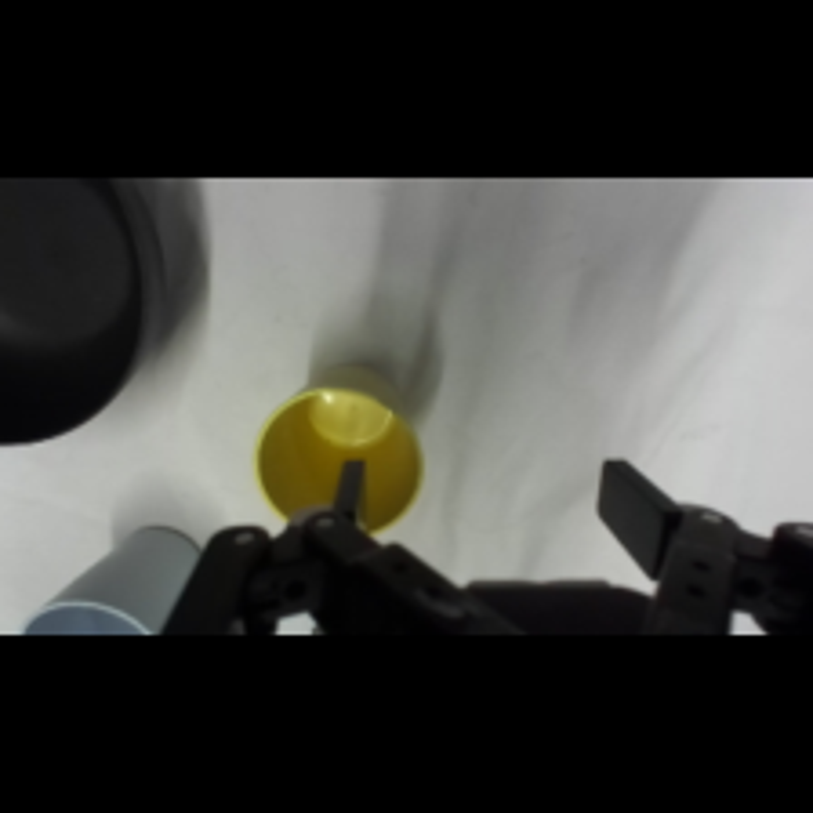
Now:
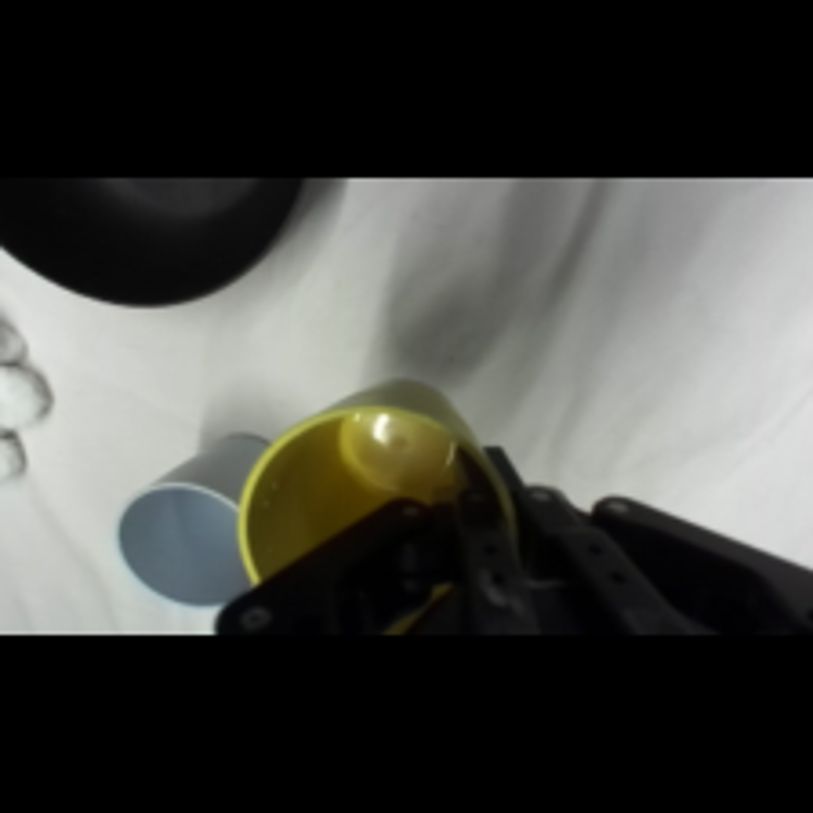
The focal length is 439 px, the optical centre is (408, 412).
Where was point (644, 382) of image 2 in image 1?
[517, 444]
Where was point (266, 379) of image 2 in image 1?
[167, 475]
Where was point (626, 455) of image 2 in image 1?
[514, 509]
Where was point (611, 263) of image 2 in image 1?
[467, 344]
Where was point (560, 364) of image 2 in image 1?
[438, 436]
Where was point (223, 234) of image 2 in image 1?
[101, 353]
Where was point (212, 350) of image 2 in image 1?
[111, 454]
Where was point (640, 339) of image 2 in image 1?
[506, 407]
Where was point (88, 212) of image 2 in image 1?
out of view
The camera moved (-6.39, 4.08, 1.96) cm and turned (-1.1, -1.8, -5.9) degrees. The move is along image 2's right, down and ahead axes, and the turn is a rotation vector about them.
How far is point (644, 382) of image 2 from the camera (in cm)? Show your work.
Same point in image 1: (517, 444)
Lens distortion: small
With the camera's turn undone = (517, 444) rotated by (1.1, 1.8, 5.9) degrees = (528, 448)
Disparity in x = 528 - 644 = -116 px
Pixels from centre = 528 - 408 = 120 px
Depth = (focal length * move right - pixels from centre * move ahead) / disparity = (439 * (-6.39) - 120 * 1.96) / (-116) = (-2805.21 - 235.2) / (-116) = -3040.41 / (-116) = 26.2 cm
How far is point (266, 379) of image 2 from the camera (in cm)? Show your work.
Same point in image 1: (167, 475)
Lens distortion: small
With the camera's turn undone = (167, 475) rotated by (1.1, 1.8, 5.9) degrees = (180, 442)
Disparity in x = 180 - 266 = -86 px
Pixels from centre = 180 - 408 = -228 px
Depth = (focal length * move right - pixels from centre * move ahead) / disparity = (439 * (-6.39) - (-228) * 1.96) / (-86) = (-2805.21 - (-446.88)) / (-86) = -2358.33 / (-86) = 27.4 cm
